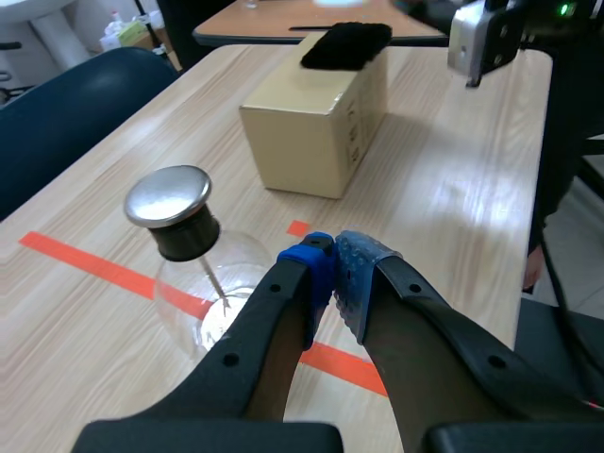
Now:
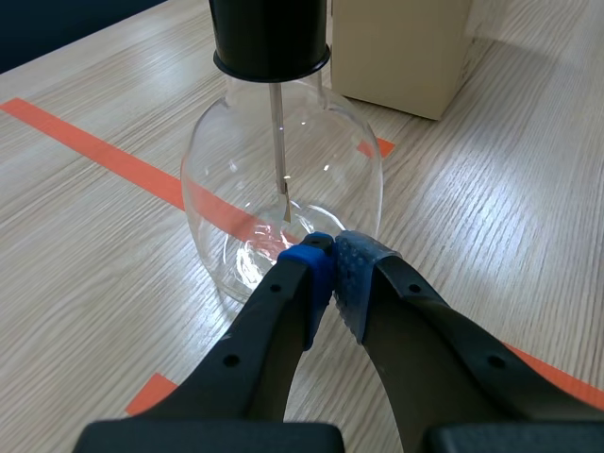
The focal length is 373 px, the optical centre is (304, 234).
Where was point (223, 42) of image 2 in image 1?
[159, 245]
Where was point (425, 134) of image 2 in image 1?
[330, 211]
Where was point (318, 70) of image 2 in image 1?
[215, 242]
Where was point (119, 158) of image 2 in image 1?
[115, 270]
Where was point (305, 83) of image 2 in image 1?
[209, 251]
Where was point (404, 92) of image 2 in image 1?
[312, 183]
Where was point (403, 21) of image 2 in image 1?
[295, 141]
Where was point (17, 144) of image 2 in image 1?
[40, 272]
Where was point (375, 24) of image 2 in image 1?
[278, 144]
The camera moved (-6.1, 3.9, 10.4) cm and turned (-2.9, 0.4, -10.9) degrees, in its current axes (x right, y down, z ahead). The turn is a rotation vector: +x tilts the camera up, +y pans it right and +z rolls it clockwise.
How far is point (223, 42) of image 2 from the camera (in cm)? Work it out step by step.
Same point in image 1: (159, 245)
Lens distortion: small
Corrected for the turn = (159, 245) rotated by (2.9, -0.4, 10.9) degrees = (158, 198)
Parallax in y = 198 - 42 = 156 px
Pixels from centre = 198 - 234 = -36 px
Depth = (focal length · move down - pixels from centre · move ahead) / parallax = (373 · 3.9 - (-36) · 10.4) / 156 = (1454.7 - (-374.4)) / 156 = 1829.1 / 156 = 11.7 cm
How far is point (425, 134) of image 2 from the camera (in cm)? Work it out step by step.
Same point in image 1: (330, 211)
Lens distortion: small
Corrected for the turn = (330, 211) rotated by (2.9, -0.4, 10.9) degrees = (333, 197)
Parallax in x = 333 - 425 = -92 px
Pixels from centre = 333 - 304 = 29 px
Depth = (focal length · move right - pixels from centre · move ahead) / parallax = (373 · (-6.1) - 29 · 10.4) / (-92) = (-2275.3 - 301.6) / (-92) = -2576.9 / (-92) = 28.0 cm
